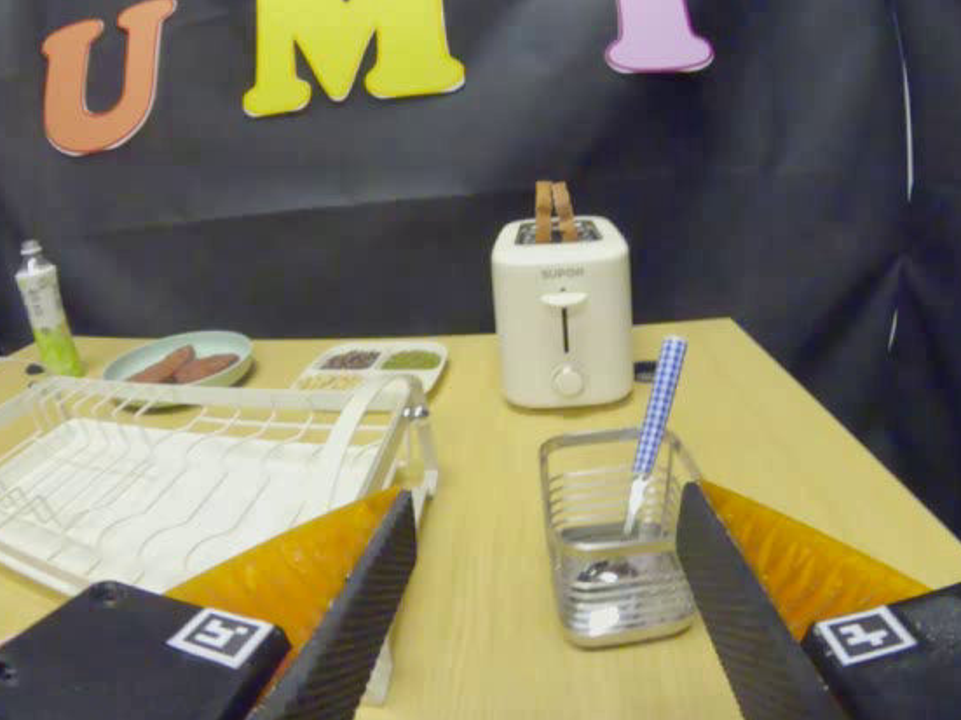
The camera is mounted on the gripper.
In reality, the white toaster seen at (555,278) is 12.3 cm wide.
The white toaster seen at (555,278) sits 48.4 cm from the camera.
